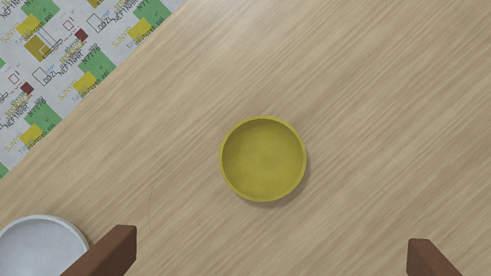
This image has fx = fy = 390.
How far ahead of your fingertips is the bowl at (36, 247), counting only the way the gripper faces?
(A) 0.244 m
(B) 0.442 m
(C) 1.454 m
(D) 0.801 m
(A)
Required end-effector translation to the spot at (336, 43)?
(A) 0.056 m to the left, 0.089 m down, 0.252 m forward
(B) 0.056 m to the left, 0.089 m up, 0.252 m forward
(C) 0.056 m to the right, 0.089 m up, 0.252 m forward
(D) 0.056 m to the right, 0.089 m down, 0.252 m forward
(C)
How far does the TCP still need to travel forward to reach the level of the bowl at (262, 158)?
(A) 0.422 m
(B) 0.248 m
(B)
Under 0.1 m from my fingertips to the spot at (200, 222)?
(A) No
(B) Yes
(A)
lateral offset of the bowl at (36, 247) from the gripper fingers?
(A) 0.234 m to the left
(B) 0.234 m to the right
(A)
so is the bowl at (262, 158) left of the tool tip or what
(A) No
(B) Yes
(B)
